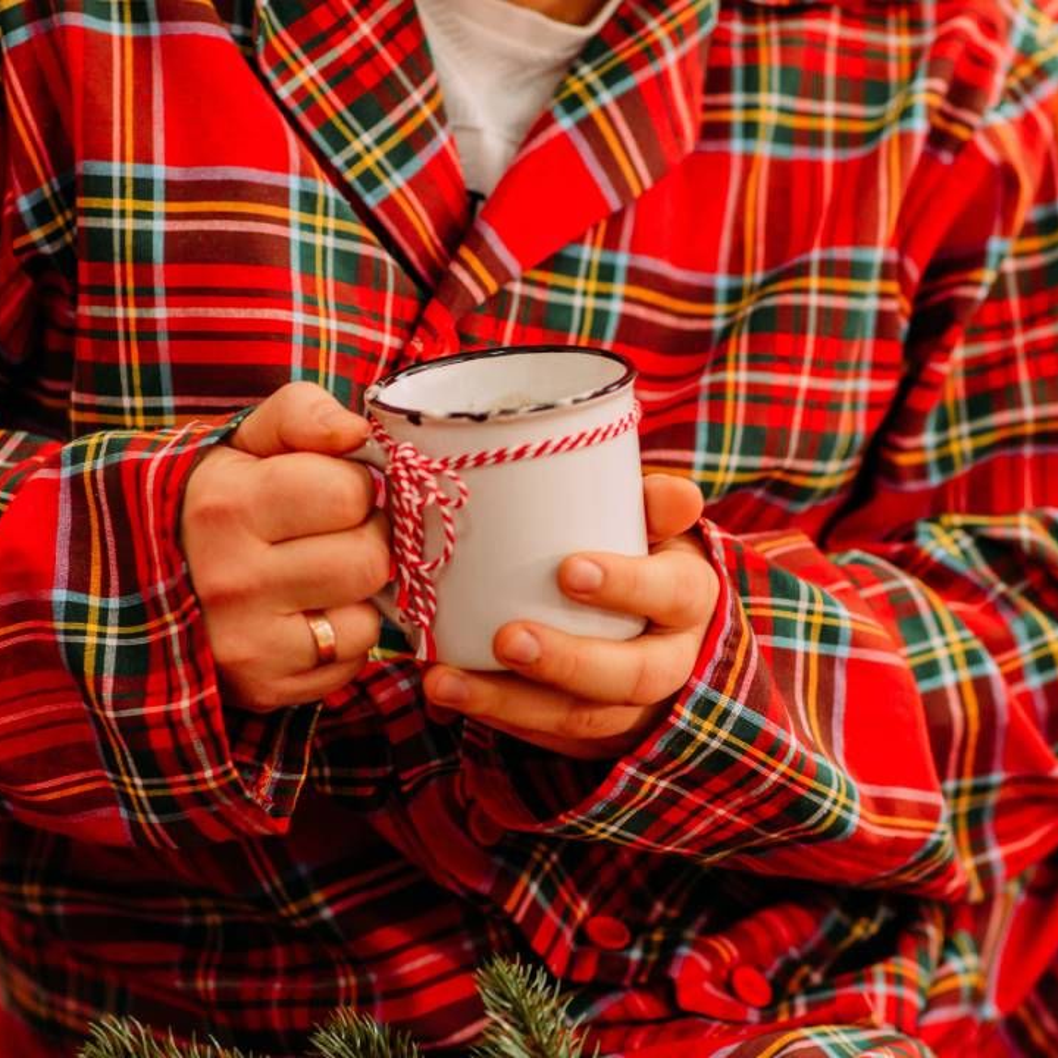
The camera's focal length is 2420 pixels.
Before I pick it up, is the white enamel mug at <513, 487> wider than 60 mm? Yep
